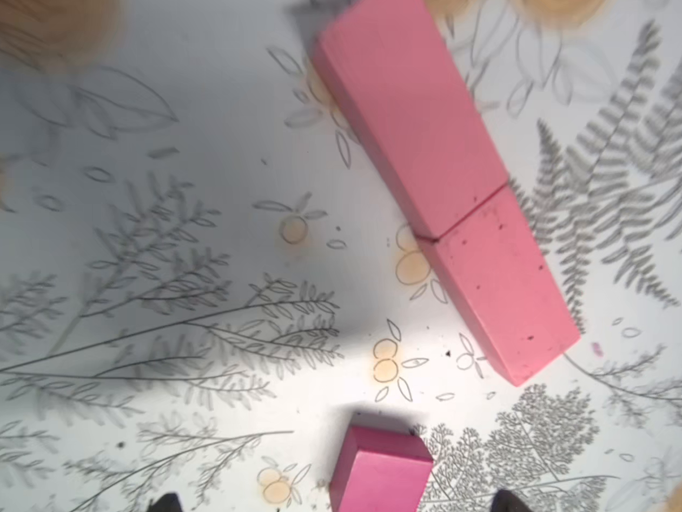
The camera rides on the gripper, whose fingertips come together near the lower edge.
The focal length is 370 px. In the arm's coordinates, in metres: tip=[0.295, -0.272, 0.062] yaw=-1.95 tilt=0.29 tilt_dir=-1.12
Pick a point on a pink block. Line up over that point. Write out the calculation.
Pink block: at (382, 471)
Where the gripper would land: (308, 417)
Gap right in the image ≈ 0.024 m
Gap up in the image ≈ -0.015 m
Image right, in the arm's axes = (cos(yaw), sin(yaw)) = (cos(-1.95), sin(-1.95)) = (-0.370, -0.929)
Image up, in the arm's axes = (-sin(yaw), cos(yaw)) = (0.929, -0.370)
Move = gap right × image right + gap up × image up = 0.024 × (-0.370, -0.929) + (-0.015) × (0.929, -0.370) = (-0.023, -0.017) m
Target = tip + move = (0.295, -0.272) + (-0.023, -0.017) = (0.272, -0.289) m
Distance to move = √((-0.023)² + (-0.017)²) = 0.029 m
Lined up before moving (within 0.02 m)? 0.029 ≥ 0.02, so no
